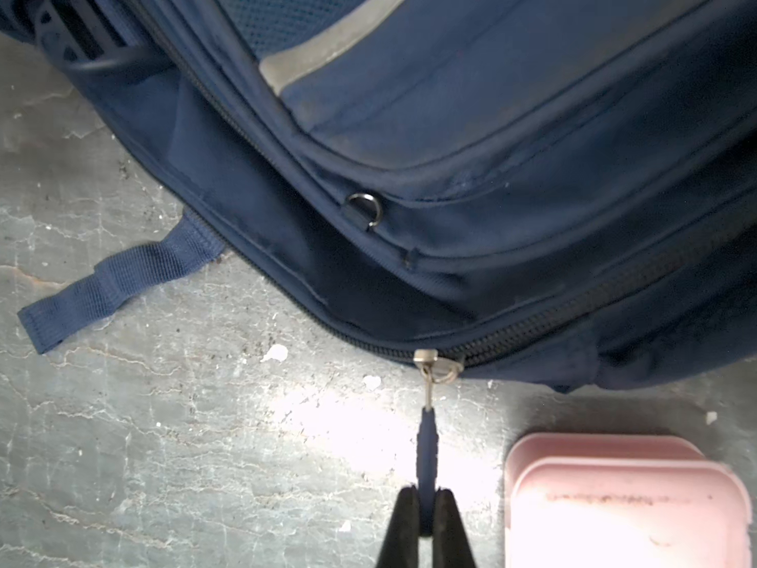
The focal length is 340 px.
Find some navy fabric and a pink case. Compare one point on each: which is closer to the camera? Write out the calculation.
Navy fabric: at (161, 261), depth ≈ 17.8 cm
Pink case: at (629, 518), depth ≈ 13.1 cm
Depths: 13.1 < 17.8
Answer: pink case
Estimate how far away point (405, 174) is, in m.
0.12
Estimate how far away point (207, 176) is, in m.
0.15
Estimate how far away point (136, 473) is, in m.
0.19
